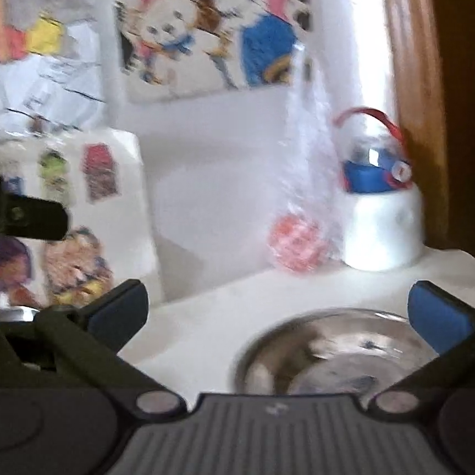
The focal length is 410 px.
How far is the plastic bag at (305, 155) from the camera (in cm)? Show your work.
Real size ~ 26.8 cm
Endpoints: (304, 271), (306, 52)
Apparent size = sqrt((306 - 304)**2 + (271 - 52)**2) = 219 px
Distance from the camera = focal length * real size / apparent size = 410 * 26.8 / 219 = 50.2 cm
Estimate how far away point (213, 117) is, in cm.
49.5
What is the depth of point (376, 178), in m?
0.474
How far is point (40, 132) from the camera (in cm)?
38.9
